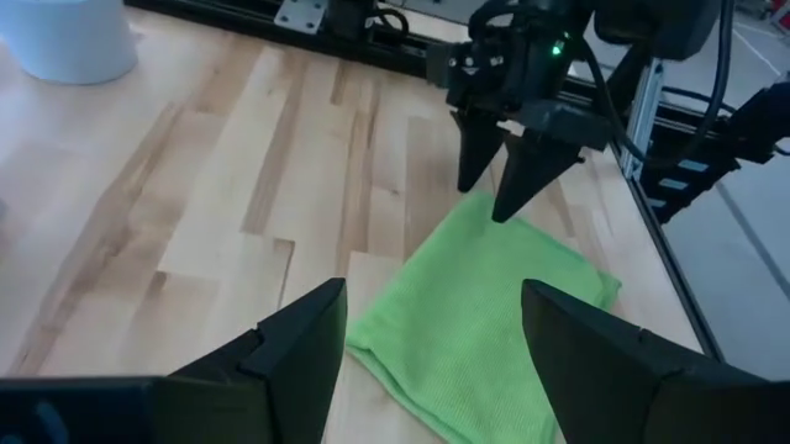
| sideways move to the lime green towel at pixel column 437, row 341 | 1.8 centimetres to the right |
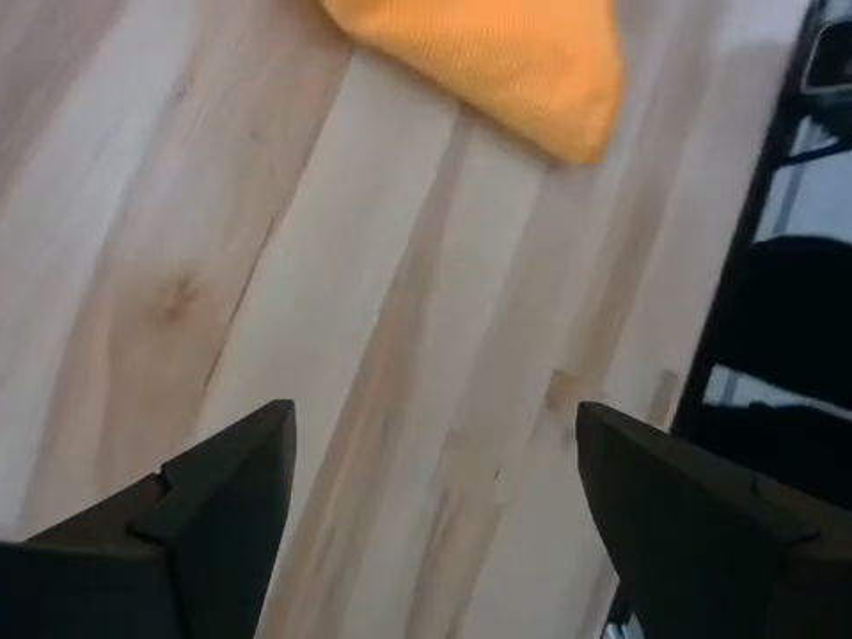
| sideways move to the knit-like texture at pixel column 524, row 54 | 3.8 centimetres to the right |
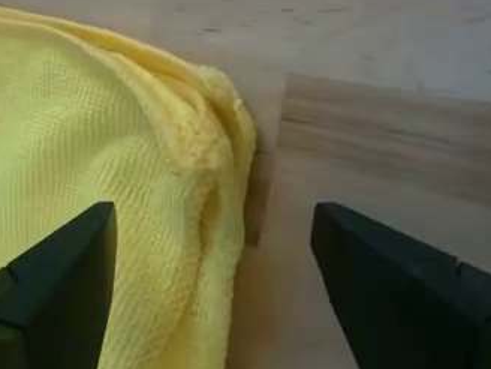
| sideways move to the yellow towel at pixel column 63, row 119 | 4.5 centimetres to the left |
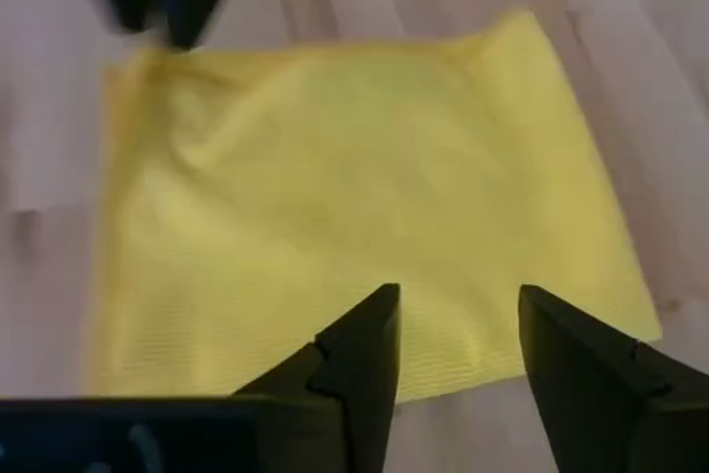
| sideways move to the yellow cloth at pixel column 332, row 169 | 4.7 centimetres to the left |
